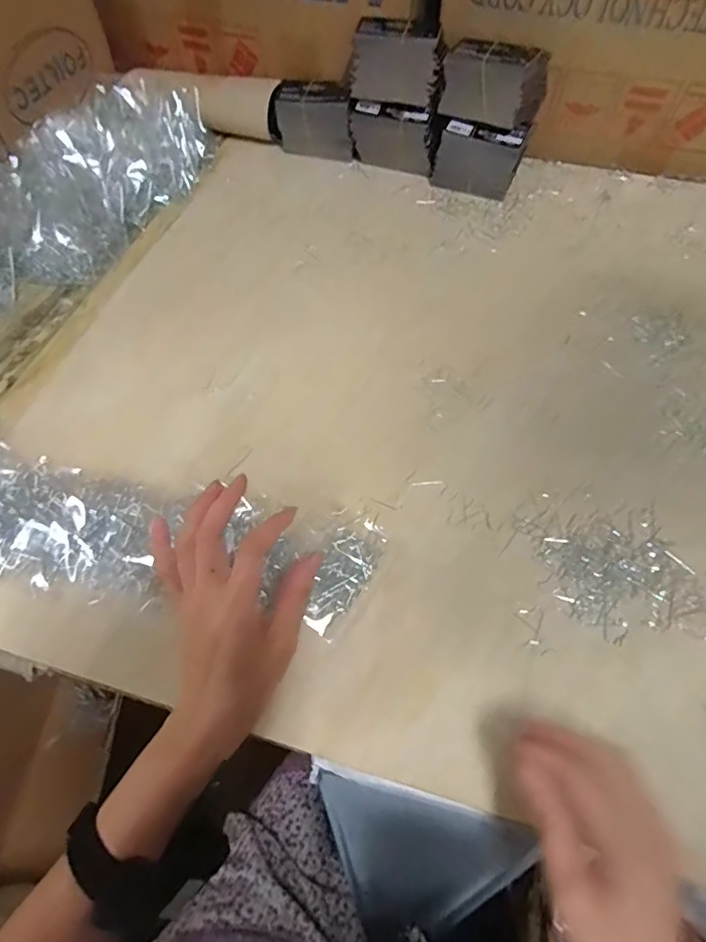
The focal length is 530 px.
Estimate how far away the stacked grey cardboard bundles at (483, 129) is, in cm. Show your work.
Edge pixels: (499, 43), (477, 197)
Real size ≈ 19.2 cm
Apparent size = sqrt((499 - 477)^2 + (197 - 43)^2) = 156 px
Depth = focal length * real size / apparent size = 530 * 19.2 / 156 = 65.2 cm
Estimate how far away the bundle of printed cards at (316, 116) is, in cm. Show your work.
Edge pixels: (267, 121), (348, 121)
Real size ≈ 11.0 cm
Apparent size = 348 - 267 = 81 px
Depth = focal length * real size / apparent size = 530 * 11.0 / 81 = 72.0 cm
